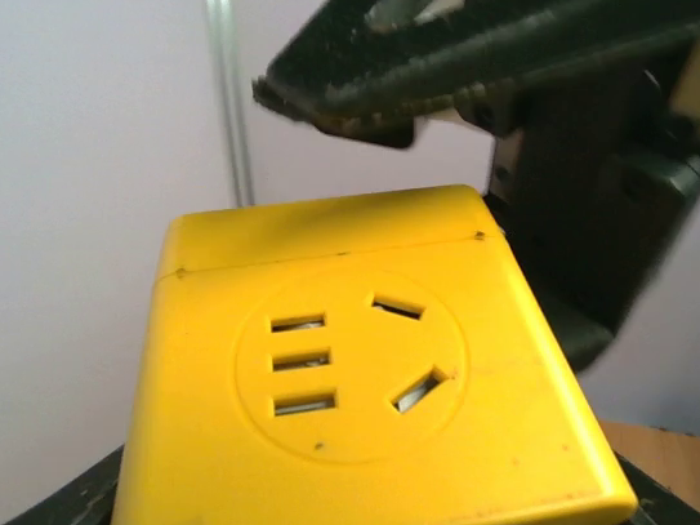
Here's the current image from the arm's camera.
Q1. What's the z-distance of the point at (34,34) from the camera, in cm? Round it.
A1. 54 cm.

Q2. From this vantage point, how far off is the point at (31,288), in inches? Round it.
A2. 22 in.

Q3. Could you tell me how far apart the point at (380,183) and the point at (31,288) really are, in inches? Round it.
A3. 18 in.

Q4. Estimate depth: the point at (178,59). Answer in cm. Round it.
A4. 72 cm.

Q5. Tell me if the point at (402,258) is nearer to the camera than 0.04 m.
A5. No.

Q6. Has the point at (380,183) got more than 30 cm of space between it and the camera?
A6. Yes.

